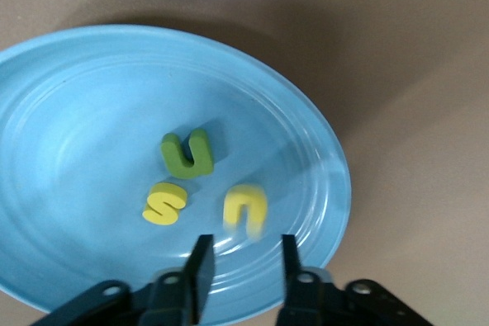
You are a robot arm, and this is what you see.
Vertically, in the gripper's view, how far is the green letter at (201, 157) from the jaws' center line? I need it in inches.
2.0 inches up
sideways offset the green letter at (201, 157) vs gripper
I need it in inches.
0.9 inches left
